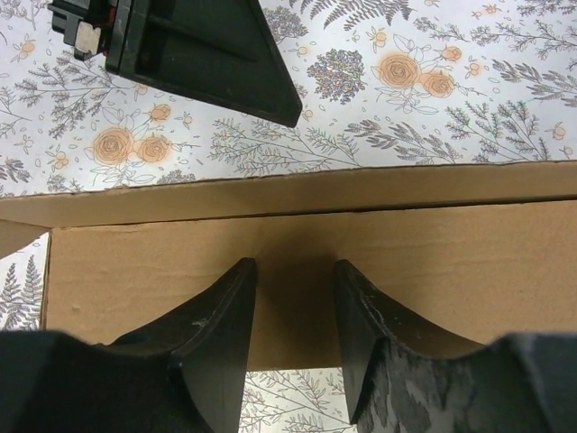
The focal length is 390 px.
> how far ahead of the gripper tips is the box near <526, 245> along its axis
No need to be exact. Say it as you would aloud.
one centimetre
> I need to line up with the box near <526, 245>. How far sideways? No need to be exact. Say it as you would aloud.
nine centimetres to the right
